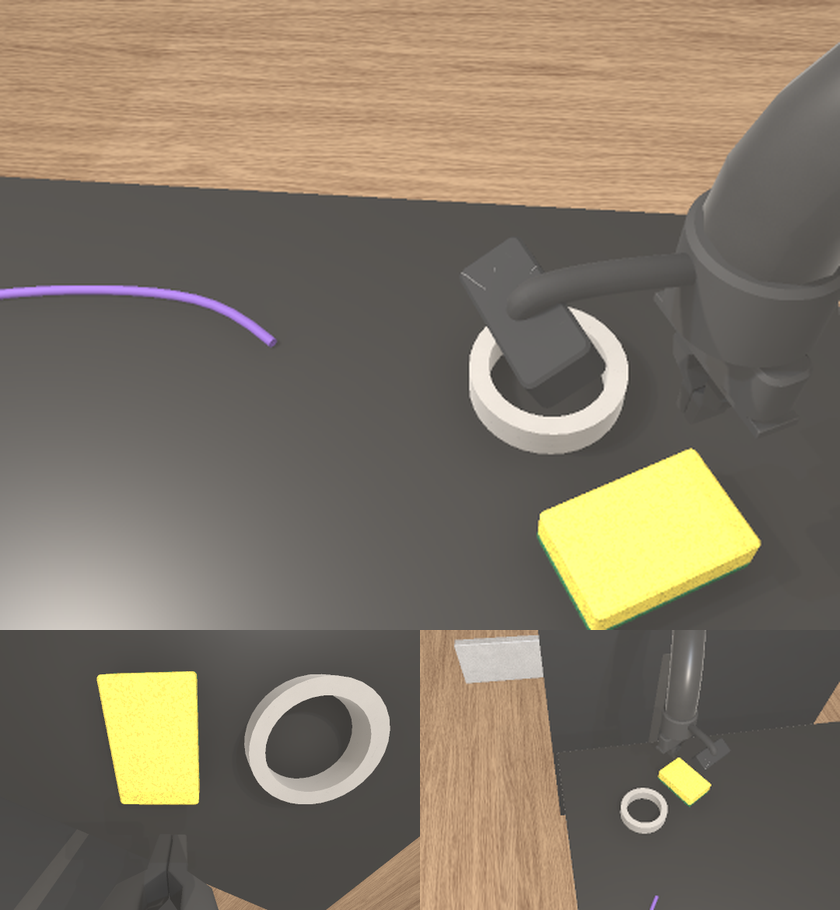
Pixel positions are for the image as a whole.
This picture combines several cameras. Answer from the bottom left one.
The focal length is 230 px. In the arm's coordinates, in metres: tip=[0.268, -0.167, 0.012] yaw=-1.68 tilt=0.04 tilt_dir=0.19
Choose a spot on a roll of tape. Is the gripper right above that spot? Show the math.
Roll of tape: at (352, 760)
Where the gripper would land: (185, 786)
Gap right in the image ≈ 0.134 m
Gap up in the image ≈ 0.019 m
Image right, in the arm's axes = (cos(yaw), sin(yaw)) = (cos(-1.68), sin(-1.68)) = (-0.109, -0.994)
Image up, in the arm's axes = (-sin(yaw), cos(yaw)) = (0.994, -0.109)
Move = gap right × image right + gap up × image up = 0.134 × (-0.109, -0.994) + 0.019 × (0.994, -0.109) = (0.004, -0.135) m
Target = tip + move = (0.268, -0.167) + (0.004, -0.135) = (0.272, -0.302) m
Distance to move = √(0.004² + (-0.135)²) = 0.135 m
Lined up (within 0.02 m)? 0.135 ≥ 0.02, so no
